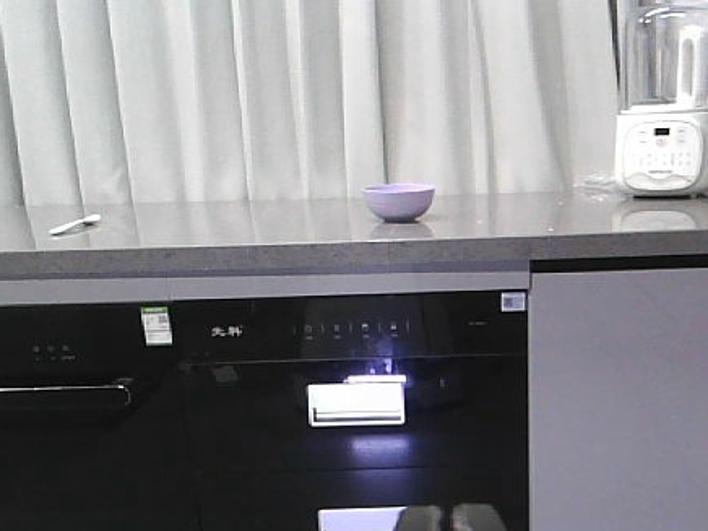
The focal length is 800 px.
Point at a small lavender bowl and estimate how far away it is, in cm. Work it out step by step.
Position in the image: (393, 202)
Opposite edges: (367, 202), (431, 202)
Span in the image = 431 − 367 = 64 px
Real span ≈ 11.1 cm
Distance = focal length × real span ÷ span in the image = 800 × 11.1 ÷ 64 = 138.8 cm
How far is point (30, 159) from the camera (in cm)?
186.7
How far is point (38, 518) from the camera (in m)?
1.442
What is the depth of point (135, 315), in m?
1.324
